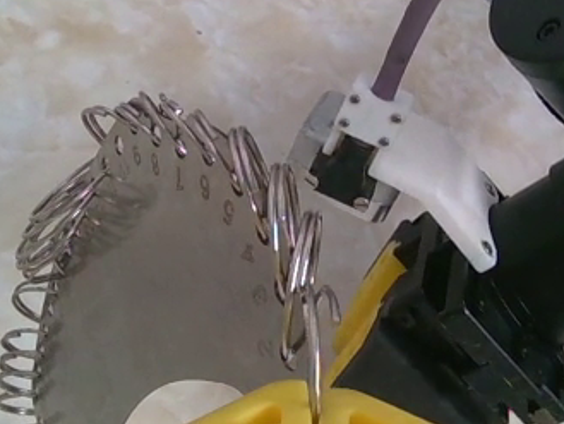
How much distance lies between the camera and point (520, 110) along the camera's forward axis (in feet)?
1.68

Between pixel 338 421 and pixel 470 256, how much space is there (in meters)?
0.14

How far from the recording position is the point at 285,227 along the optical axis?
4.06 inches

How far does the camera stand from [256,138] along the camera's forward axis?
1.319 ft

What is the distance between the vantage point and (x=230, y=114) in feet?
1.33

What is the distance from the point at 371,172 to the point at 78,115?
21.0cm

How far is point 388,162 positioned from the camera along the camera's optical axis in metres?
0.21

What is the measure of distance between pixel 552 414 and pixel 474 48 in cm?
38.5

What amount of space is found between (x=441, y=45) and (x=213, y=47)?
19.7 cm

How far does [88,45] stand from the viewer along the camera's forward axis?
1.316 feet

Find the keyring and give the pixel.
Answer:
(285, 225)

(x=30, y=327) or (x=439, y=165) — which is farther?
(x=30, y=327)

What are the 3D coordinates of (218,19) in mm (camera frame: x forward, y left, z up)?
(456, 43, 131)

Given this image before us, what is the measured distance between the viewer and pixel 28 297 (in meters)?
0.30

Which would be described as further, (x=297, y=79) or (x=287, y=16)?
(x=287, y=16)

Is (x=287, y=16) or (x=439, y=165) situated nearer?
(x=439, y=165)

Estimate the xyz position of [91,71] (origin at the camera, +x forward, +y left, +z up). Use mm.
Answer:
(390, 109, 81)

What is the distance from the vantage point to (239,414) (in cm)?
8.3
